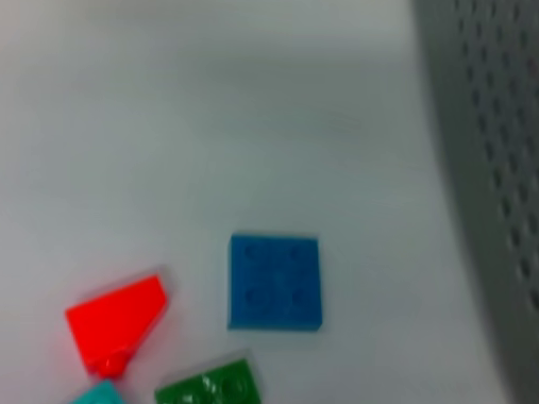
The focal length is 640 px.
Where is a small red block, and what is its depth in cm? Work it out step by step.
Position in the image: (112, 323)
Edge pixels: (77, 347), (159, 316)
Apparent size = √((159 − 77)² + (347 − 316)²) = 88 px
True size ≈ 2.6 cm
Distance from the camera = focal length × true size ÷ apparent size = 640 × 2.6 ÷ 88 = 18.9 cm
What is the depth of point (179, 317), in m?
0.214
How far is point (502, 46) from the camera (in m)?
0.195
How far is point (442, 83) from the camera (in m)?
0.240
